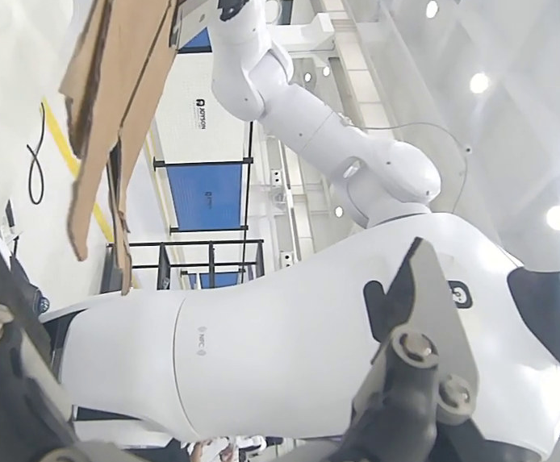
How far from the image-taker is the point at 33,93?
43.3 cm

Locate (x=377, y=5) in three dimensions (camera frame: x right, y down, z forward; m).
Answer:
(1.387, -3.218, 5.655)

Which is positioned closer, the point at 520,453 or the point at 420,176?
the point at 520,453

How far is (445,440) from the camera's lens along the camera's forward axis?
0.076 metres

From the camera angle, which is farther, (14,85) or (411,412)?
(14,85)

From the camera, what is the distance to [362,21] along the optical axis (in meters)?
5.788

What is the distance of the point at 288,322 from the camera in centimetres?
49.1

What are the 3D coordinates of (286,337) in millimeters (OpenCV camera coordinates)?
(8, 130, 484)

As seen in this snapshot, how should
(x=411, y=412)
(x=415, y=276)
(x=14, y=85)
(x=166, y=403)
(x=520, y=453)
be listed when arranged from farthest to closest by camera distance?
(x=166, y=403) > (x=520, y=453) > (x=14, y=85) > (x=415, y=276) > (x=411, y=412)

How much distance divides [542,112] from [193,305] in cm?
428.6

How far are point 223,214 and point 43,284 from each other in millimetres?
3007

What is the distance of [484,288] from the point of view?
1.473ft

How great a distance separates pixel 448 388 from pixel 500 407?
15.60 inches

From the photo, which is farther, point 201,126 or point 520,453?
point 201,126

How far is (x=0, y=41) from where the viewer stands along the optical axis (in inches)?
13.83

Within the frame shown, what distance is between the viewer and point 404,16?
5207 millimetres

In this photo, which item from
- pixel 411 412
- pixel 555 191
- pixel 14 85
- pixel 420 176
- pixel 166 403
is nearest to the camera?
pixel 411 412

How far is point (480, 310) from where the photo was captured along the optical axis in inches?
16.95

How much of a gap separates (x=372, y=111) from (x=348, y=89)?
458 millimetres

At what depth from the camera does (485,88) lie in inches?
169.18

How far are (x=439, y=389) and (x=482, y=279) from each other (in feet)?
1.367

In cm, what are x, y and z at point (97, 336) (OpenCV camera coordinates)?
(-26.6, 15.6, 53.2)

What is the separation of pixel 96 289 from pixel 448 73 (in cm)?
454.4
